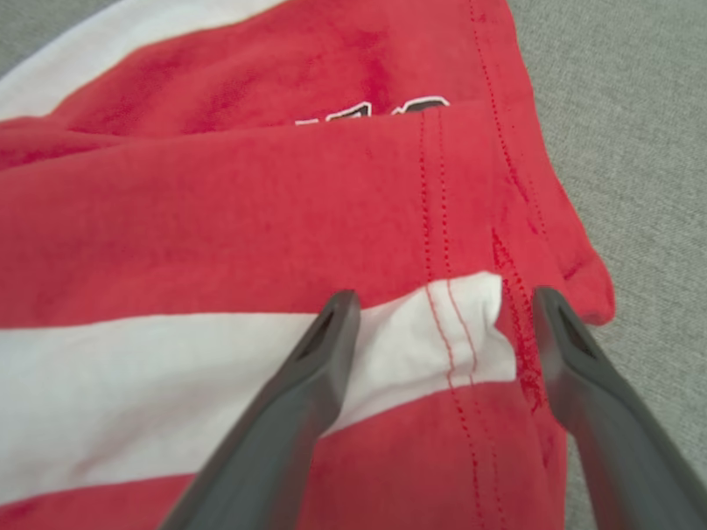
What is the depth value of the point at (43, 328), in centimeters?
10.7 cm

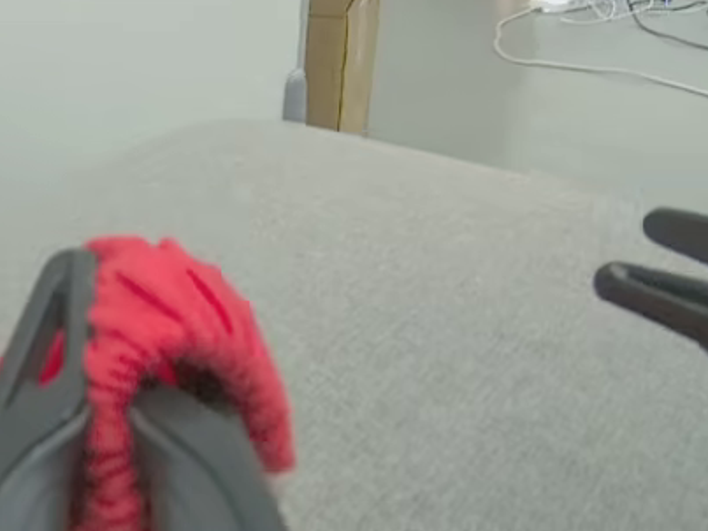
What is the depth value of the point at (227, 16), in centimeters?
110.0 cm

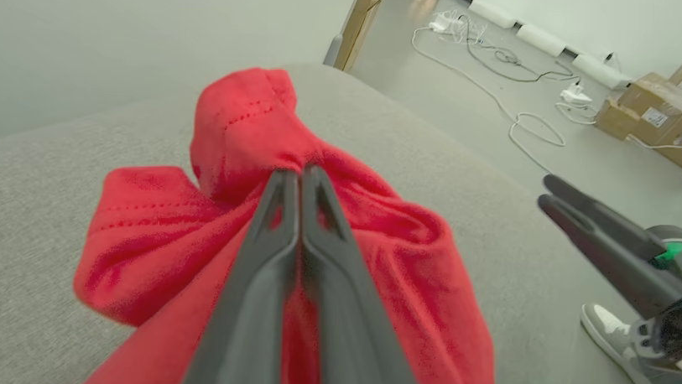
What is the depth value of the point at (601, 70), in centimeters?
284.5 cm

